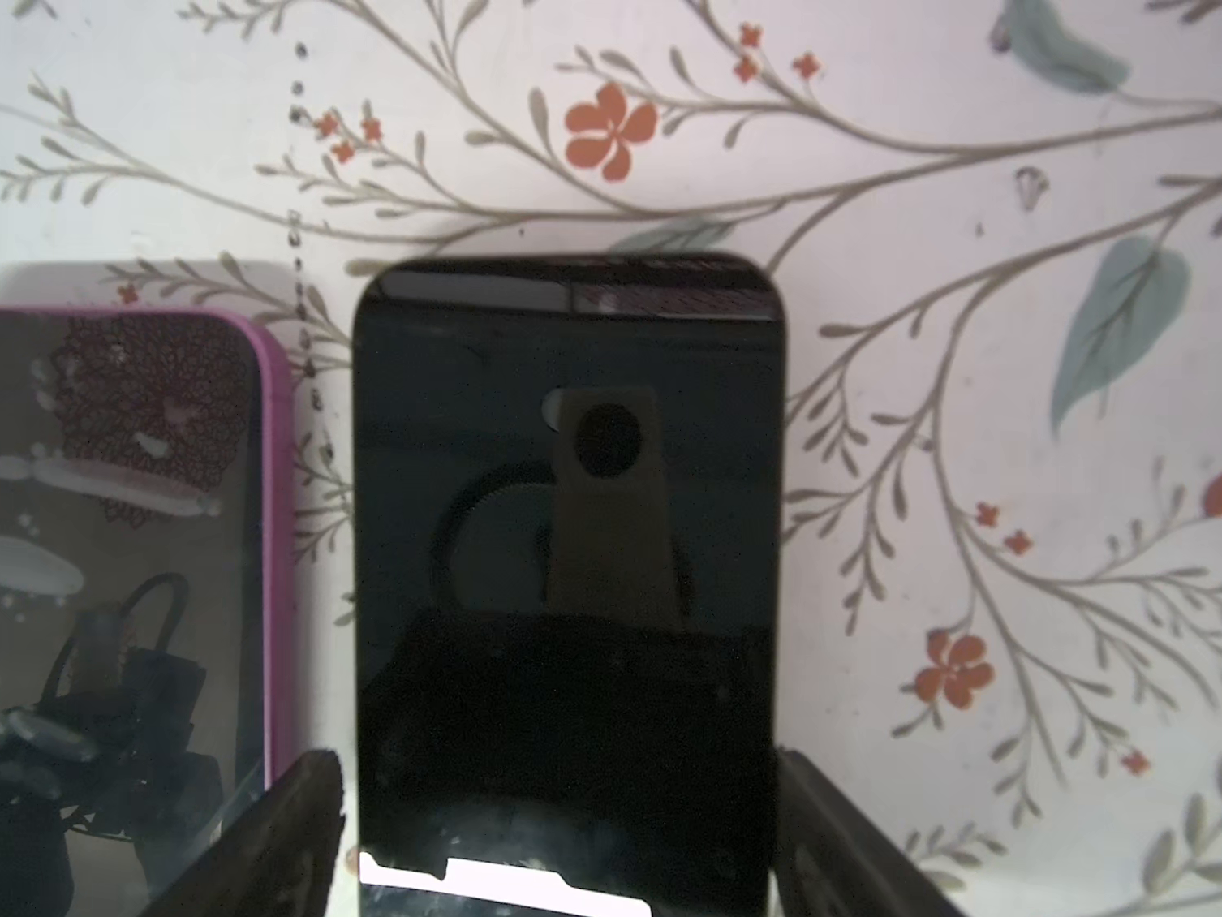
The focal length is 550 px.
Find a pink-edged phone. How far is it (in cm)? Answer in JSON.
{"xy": [101, 441], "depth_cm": 9.5}
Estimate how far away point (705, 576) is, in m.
0.090
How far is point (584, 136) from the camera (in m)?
0.097
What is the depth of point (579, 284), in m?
0.090
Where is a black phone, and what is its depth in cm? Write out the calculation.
Location: (567, 390)
Edge pixels: (358, 614), (776, 614)
Span in pixels = 776 - 358 = 418 px
Real span ≈ 7.1 cm
Distance = focal length * real span / span in pixels = 550 * 7.1 / 418 = 9.3 cm
